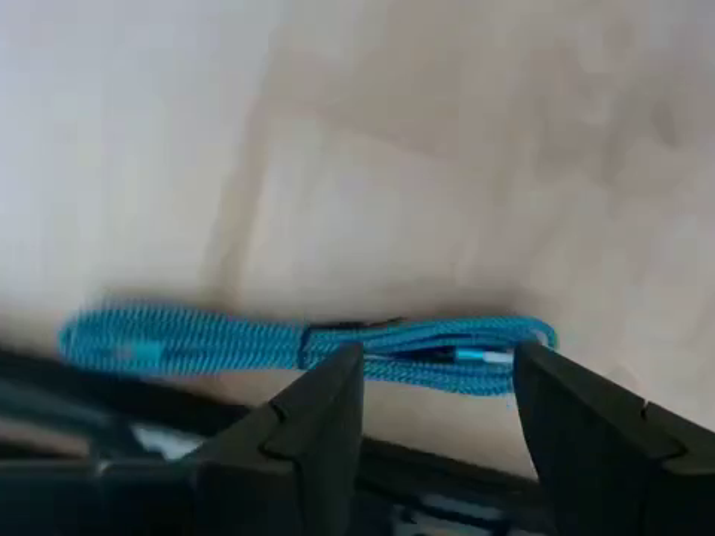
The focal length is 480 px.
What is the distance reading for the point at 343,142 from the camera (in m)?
0.151

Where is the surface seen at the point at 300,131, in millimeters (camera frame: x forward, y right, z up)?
(150, -17, 42)

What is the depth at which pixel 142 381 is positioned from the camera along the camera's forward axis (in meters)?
0.206

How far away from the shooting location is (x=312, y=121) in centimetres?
14.8

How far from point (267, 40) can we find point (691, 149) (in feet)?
0.432

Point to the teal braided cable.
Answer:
(306,343)

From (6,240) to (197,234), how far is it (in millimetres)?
70

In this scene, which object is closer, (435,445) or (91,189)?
(91,189)

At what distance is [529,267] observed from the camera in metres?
0.167

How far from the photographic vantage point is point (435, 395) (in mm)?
199

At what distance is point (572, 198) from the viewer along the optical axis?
0.153 metres

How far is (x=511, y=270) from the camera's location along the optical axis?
169mm

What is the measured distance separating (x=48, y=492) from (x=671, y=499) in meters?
0.061

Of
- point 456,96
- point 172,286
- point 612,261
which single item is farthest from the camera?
point 172,286

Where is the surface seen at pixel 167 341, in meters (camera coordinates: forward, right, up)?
(0.183, -0.070, -0.027)

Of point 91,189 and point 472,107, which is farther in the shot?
point 91,189

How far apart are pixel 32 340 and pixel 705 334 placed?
267mm

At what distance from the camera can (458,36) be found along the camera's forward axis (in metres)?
0.132
